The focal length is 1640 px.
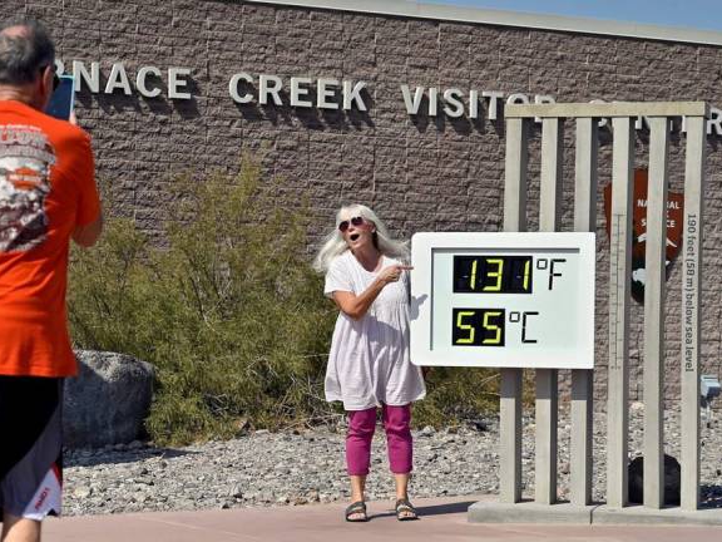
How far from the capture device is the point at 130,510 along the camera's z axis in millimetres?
9373

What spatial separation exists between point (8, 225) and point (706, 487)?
21.3 ft

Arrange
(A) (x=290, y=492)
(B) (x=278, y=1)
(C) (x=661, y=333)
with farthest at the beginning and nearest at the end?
(B) (x=278, y=1)
(A) (x=290, y=492)
(C) (x=661, y=333)

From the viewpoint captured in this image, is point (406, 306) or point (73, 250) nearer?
point (406, 306)

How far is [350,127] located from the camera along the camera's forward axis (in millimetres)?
17766

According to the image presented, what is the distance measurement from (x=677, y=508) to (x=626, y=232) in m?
1.45

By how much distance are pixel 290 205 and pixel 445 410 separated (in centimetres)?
369

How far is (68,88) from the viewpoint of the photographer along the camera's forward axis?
17.0 feet

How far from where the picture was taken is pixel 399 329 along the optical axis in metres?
8.75

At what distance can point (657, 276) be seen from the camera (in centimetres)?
843

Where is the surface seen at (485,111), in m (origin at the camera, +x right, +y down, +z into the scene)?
(1.41, -1.81, 18.60)

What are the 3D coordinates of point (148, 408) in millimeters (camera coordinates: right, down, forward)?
(-1727, 1116, 13337)

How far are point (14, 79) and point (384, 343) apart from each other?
14.5ft

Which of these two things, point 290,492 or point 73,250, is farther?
point 73,250

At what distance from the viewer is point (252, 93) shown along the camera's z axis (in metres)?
17.2

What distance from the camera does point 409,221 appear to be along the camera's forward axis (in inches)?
715

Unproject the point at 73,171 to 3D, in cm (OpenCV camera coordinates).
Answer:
(-78, -27, 443)

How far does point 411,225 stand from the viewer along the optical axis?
18.2 m

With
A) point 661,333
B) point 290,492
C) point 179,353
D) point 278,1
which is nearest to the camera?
point 661,333

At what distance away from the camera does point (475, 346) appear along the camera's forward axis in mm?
8681

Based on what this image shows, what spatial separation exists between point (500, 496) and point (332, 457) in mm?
3377

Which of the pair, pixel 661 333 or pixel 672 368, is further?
pixel 672 368

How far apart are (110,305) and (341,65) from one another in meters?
4.63
